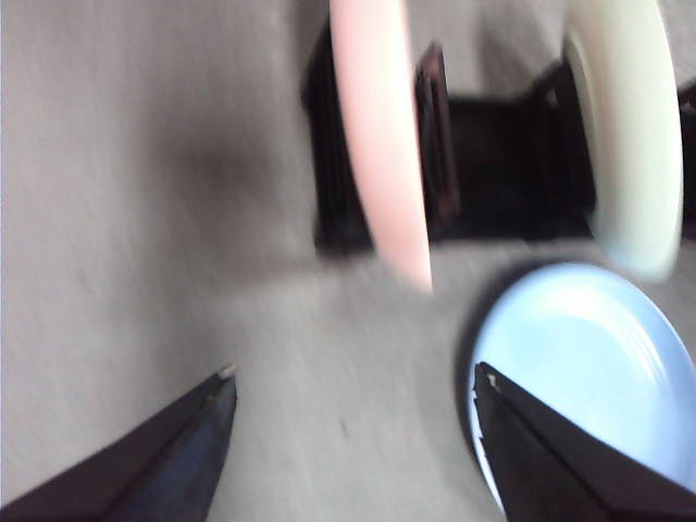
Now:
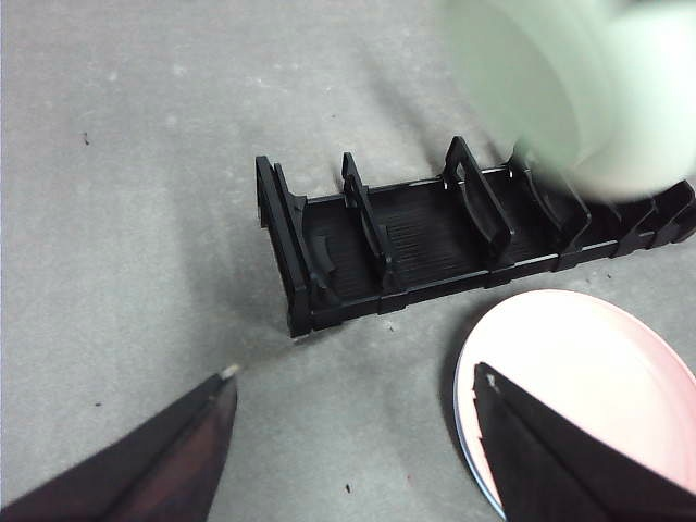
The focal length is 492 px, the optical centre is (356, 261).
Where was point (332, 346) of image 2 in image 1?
[358, 278]
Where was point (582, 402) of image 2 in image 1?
[590, 388]
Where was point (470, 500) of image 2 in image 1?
[462, 463]
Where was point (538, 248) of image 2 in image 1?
hidden
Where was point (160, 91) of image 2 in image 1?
out of view
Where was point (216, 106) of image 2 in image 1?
out of view
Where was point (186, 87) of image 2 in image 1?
out of view
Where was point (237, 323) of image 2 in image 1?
[257, 228]
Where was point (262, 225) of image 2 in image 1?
[303, 112]
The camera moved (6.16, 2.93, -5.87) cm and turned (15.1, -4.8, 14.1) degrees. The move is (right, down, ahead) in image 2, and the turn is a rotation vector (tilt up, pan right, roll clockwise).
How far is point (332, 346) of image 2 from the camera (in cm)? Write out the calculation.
Match in image 1: (358, 278)
Lens distortion: small
Without the rotation = (358, 278) rotated by (-15.1, 4.8, -14.1) degrees = (421, 405)
Parallax in x = 421 - 332 = 89 px
Pixels from centre = 421 - 356 = 65 px
Depth = (focal length * move right - pixels from centre * move ahead) / parallax = (492 * 6.16 - 65 * (-5.87)) / 89 = (3030.72 - (-381.55)) / 89 = 3412.27 / 89 = 38.3 cm
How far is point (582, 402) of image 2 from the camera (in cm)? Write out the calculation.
Match in image 1: (590, 388)
Lens distortion: small
Without the rotation = (590, 388) rotated by (-15.1, 4.8, -14.1) degrees = (714, 470)
Parallax in x = 714 - 582 = 132 px
Pixels from centre = 714 - 356 = 358 px
Depth = (focal length * move right - pixels from centre * move ahead) / parallax = (492 * 6.16 - 358 * (-5.87)) / 132 = (3030.72 - (-2101.46)) / 132 = 5132.18 / 132 = 38.9 cm
